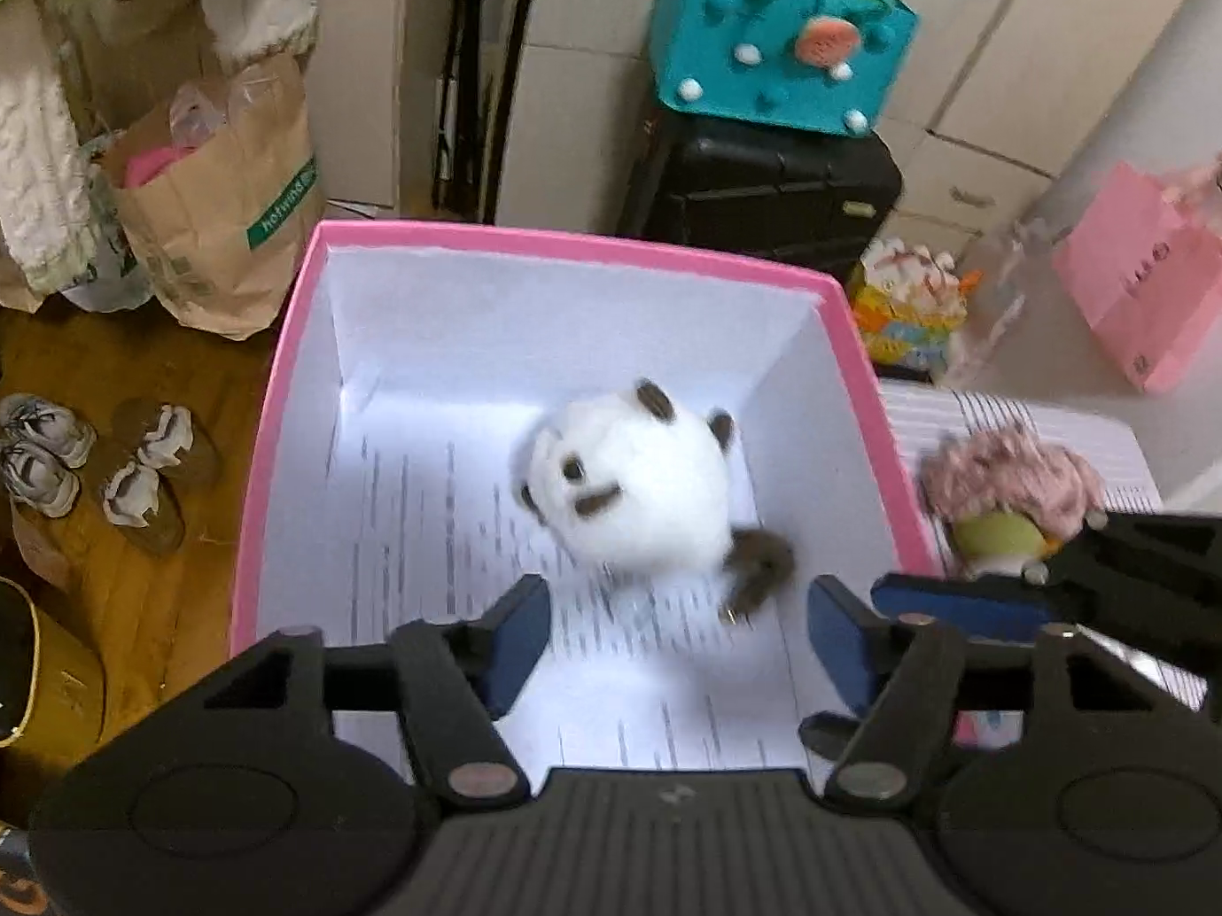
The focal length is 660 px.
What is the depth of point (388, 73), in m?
0.86
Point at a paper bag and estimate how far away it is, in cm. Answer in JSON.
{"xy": [221, 197], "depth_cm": 64.7}
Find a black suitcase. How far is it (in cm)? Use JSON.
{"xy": [763, 183], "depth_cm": 76.7}
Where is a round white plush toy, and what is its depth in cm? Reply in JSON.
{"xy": [634, 491], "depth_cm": 23.2}
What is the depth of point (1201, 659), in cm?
11.6
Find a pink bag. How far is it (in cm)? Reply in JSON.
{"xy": [1145, 286], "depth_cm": 81.1}
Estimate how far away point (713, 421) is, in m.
0.26
